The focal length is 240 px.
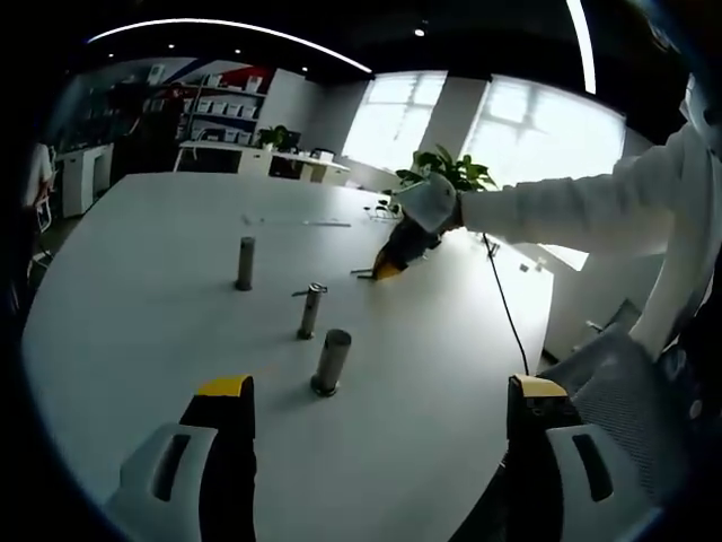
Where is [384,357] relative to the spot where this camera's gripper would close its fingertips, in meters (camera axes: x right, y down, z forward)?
(0.005, 0.034, 0.144)

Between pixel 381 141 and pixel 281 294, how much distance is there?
374.2cm

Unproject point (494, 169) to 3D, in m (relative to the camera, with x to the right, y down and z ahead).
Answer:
(1.311, -1.169, 2.235)

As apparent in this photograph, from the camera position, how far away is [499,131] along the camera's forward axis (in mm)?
2100

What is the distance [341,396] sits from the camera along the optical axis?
194 millimetres

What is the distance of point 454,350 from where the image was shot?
31.1 centimetres

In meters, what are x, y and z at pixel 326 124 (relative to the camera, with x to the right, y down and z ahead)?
(-1.040, -3.144, 4.205)

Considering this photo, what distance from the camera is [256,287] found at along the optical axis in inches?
11.20

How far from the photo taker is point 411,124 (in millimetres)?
2961

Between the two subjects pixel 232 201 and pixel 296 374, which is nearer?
pixel 296 374

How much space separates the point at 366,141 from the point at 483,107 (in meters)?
2.07

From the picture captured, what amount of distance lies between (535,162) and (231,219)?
268.6cm

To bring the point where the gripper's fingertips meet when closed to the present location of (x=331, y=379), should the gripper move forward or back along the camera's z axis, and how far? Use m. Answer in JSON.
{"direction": "forward", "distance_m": 0.068}

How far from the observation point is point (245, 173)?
2277 millimetres

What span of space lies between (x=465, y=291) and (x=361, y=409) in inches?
15.82

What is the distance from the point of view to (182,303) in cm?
20.3

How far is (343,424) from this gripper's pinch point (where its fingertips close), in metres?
0.09

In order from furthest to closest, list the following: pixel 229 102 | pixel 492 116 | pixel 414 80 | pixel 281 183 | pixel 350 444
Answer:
1. pixel 229 102
2. pixel 414 80
3. pixel 492 116
4. pixel 281 183
5. pixel 350 444

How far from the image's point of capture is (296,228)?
503mm

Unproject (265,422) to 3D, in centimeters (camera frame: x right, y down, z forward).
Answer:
(-8.6, 11.4, 14.5)

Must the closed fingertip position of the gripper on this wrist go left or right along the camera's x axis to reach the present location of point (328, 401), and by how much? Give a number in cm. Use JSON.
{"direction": "left", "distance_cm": 4.5}

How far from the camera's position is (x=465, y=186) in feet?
2.72

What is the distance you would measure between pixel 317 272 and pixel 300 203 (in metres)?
0.42

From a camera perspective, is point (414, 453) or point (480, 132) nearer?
point (414, 453)

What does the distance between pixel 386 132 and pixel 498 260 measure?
3169 millimetres

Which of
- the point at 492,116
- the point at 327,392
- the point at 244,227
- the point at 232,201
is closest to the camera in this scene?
the point at 327,392

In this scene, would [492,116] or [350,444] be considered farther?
[492,116]
